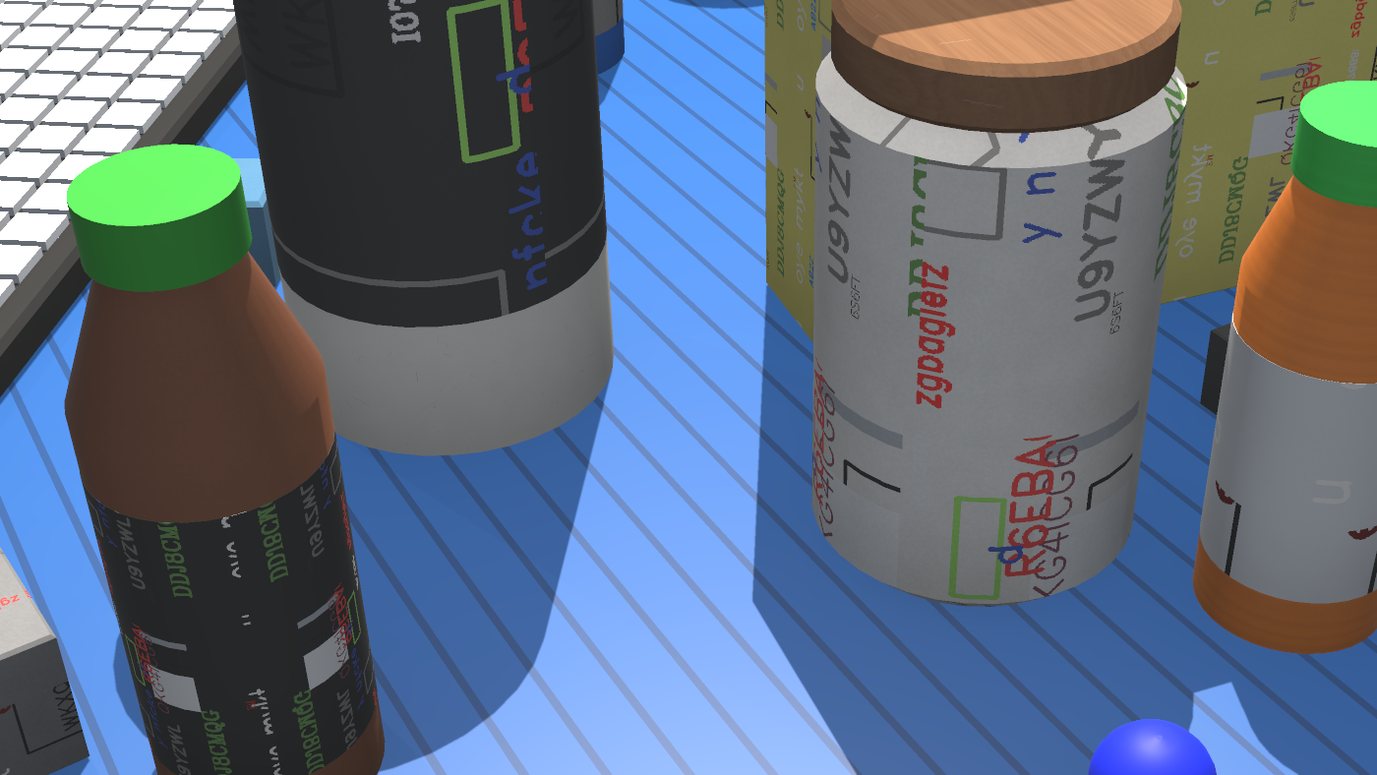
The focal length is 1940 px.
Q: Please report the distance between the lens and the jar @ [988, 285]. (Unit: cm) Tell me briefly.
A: The camera is 39.7 centimeters from the jar @ [988, 285].
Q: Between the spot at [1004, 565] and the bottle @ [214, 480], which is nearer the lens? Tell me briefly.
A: The bottle @ [214, 480].
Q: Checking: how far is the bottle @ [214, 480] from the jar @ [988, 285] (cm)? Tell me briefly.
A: I'd say 15.9 centimeters.
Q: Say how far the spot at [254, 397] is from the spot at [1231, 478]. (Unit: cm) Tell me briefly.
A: It's about 21.2 centimeters.
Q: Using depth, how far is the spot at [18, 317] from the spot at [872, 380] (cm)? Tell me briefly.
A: I get 25.9 centimeters.
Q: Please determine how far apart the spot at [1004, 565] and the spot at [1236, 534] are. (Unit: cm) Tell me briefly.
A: Straight line: 5.1 centimeters.
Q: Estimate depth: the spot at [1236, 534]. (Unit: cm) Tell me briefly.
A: Estimated at 43.0 centimeters.
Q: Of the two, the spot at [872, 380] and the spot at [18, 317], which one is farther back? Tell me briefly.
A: The spot at [18, 317] is further.
